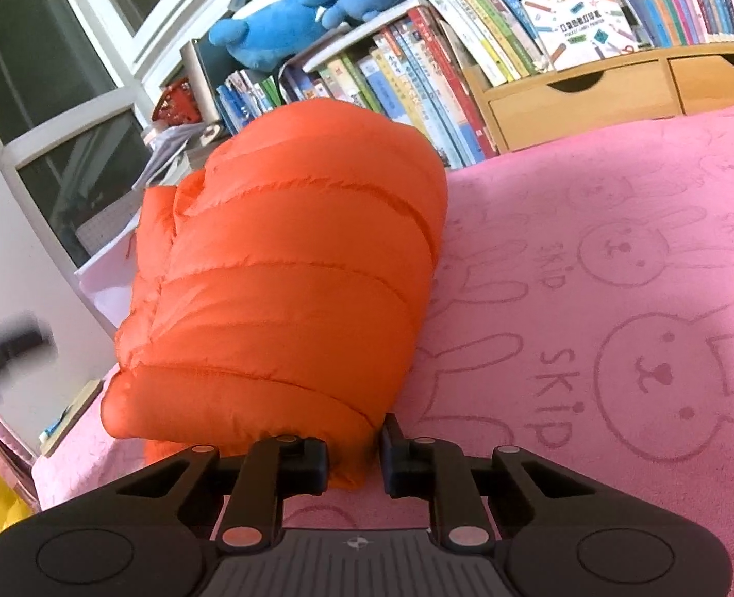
Depth estimate for the blue plush toy at (x=272, y=29), please. Round it. Use a full sentence. Answer: The blue plush toy at (x=272, y=29) lies at roughly 17 inches from the camera.
Is the pink cover at (x=607, y=287) located more distant from the camera compared to the bookshelf at (x=401, y=80)? Answer: No
What's the depth to the spot at pixel (x=255, y=24)? Round it. Use a full sentence. Answer: The distance between the lens and the spot at pixel (x=255, y=24) is 17 inches.
For this image, determine the depth of the spot at pixel (x=339, y=16). Round it. Use a full sentence. Answer: The camera is separated from the spot at pixel (x=339, y=16) by 17 inches.
I'm checking: the spot at pixel (x=527, y=504) further than 3.2 inches from the camera? Answer: No
what is distance between the blue plush toy at (x=272, y=29) and the pink cover at (x=607, y=287)
Round it. Use a full sentence. Answer: Taking depth into account, the blue plush toy at (x=272, y=29) and the pink cover at (x=607, y=287) are 21 inches apart.
Of the spot at pixel (x=523, y=69) and the spot at pixel (x=572, y=413), which is a longer way from the camera? Use a full sentence. Answer: Of the spot at pixel (x=523, y=69) and the spot at pixel (x=572, y=413), the one farther from the camera is the spot at pixel (x=523, y=69).
How far is the spot at pixel (x=504, y=270) from me, looking through this camera? Round it. Use a full sentence. Answer: The camera is separated from the spot at pixel (x=504, y=270) by 9 inches.
